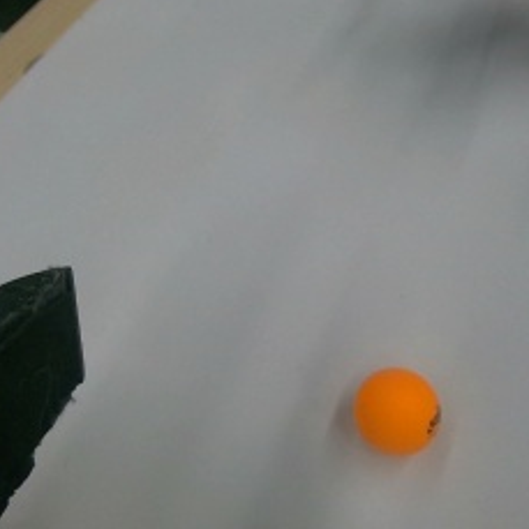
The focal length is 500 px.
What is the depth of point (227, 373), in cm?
28.3
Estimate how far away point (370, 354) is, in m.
0.279
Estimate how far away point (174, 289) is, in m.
0.316
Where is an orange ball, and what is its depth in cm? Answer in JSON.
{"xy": [396, 405], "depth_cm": 22.8}
